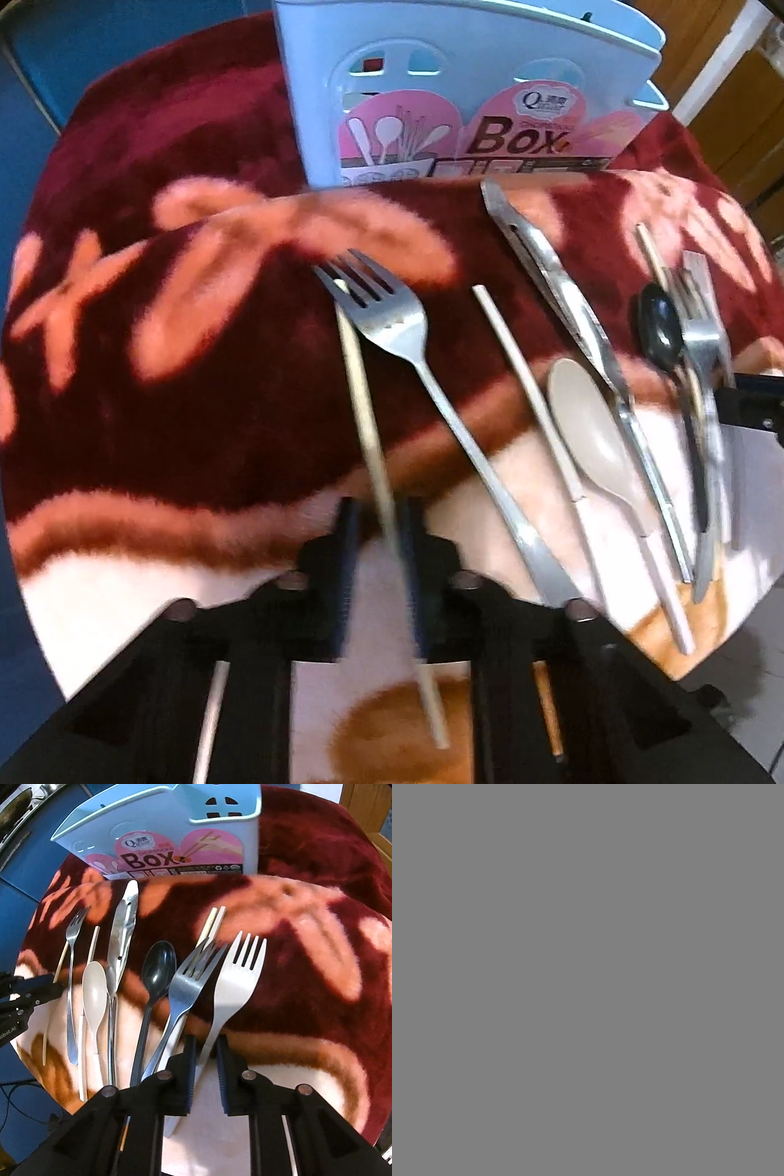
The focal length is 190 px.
**What depth would a depth sensor at the camera report for the steel fork @ (189, 980)?
A: 8.3 cm B: 17.1 cm C: 11.9 cm**
C

**Measure the straight-line distance from the steel fork @ (189, 980) to the spot at (207, 1031).
A: 2.0 cm B: 3.6 cm**
B

**how far apart the box @ (174, 844) and the white fork @ (234, 983)
A: 12.1 cm B: 2.8 cm C: 7.4 cm D: 4.5 cm**
A

**How far from the camera would you say the white fork @ (234, 983) is?
A: 17.6 cm B: 12.0 cm C: 8.1 cm D: 5.5 cm**
B

**Could you check if the box @ (174, 844) is closer to the camera than 23 cm?
A: Yes B: No**
A

**Depth to the spot at (181, 951), please.
A: 14.0 cm B: 58.8 cm C: 28.7 cm D: 6.8 cm**
A

**Which object lies further away from the lens, the spot at (321, 948) or the spot at (147, 874)?
A: the spot at (321, 948) B: the spot at (147, 874)**
B

**How far back from the lens is the spot at (222, 846)?
A: 11.7 cm B: 6.7 cm**
A

